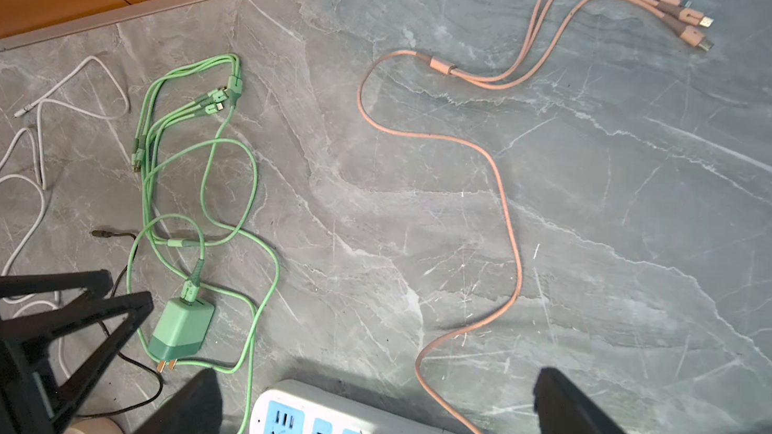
Q: Am I, at my fingertips, closer than 40 centimeters to the white power strip?
A: Yes.
